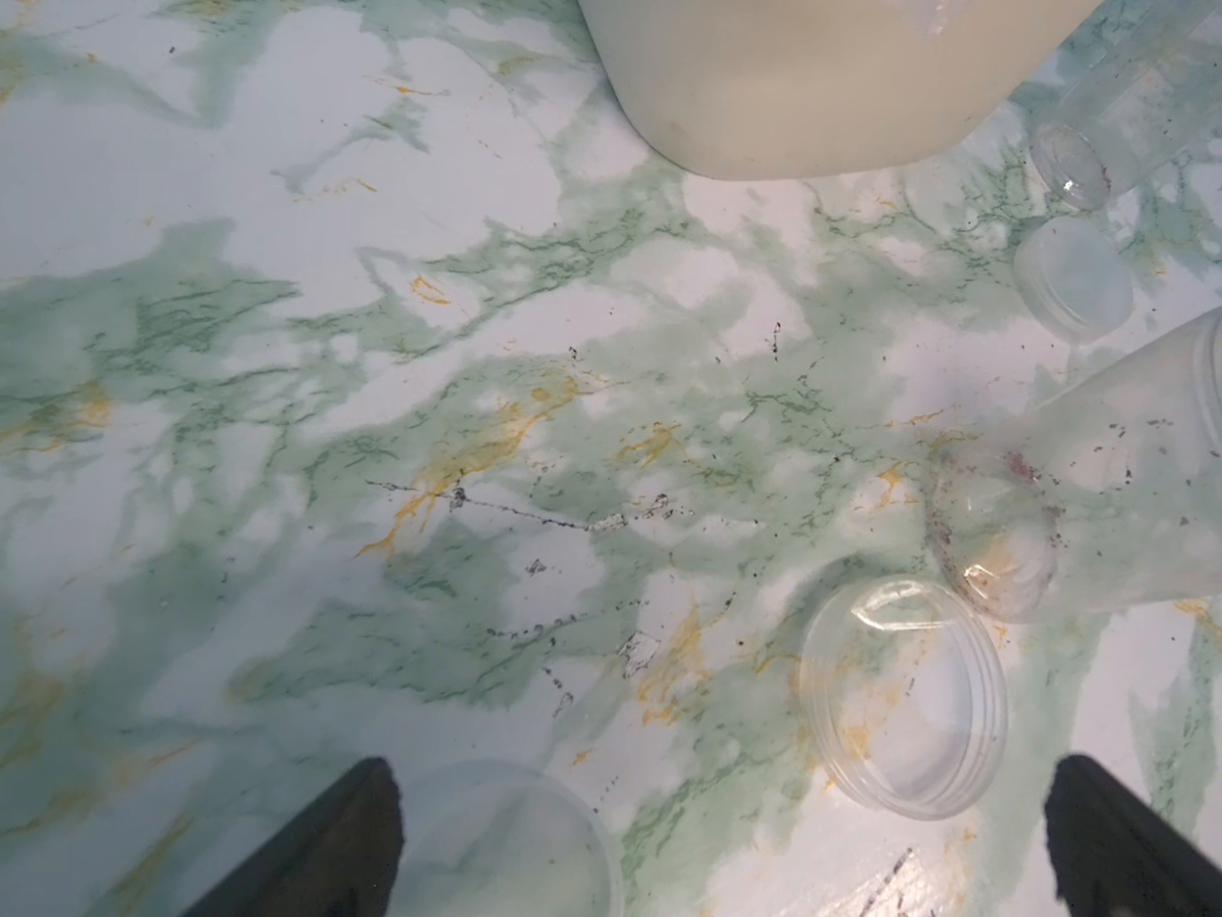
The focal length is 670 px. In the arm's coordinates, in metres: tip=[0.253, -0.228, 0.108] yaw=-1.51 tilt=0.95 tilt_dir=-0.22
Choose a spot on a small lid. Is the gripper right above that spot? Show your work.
Small lid: pixel (1068, 269)
Spot straight below the gripper: (577, 769)
Offset right in the picture ≈ 0.205 m
Offset up in the picture ≈ 0.190 m
Picture right, in the arm's axes = (cos(yaw), sin(yaw)) = (cos(-1.51), sin(-1.51)) = (0.061, -0.998)
Picture up, in the arm's axes = (-sin(yaw), cos(yaw)) = (0.998, 0.061)
Move = offset right * picture right + offset up * picture up = 0.205 * (0.061, -0.998) + 0.190 * (0.998, 0.061) = (0.202, -0.193) m
New position = tip + move = (0.253, -0.228) + (0.202, -0.193) = (0.455, -0.421) m
Distance to move = sqrt(0.202^2 + (-0.193)^2) = 0.279 m
Lined up (within 0.02 m)? 0.279 >= 0.02, so no
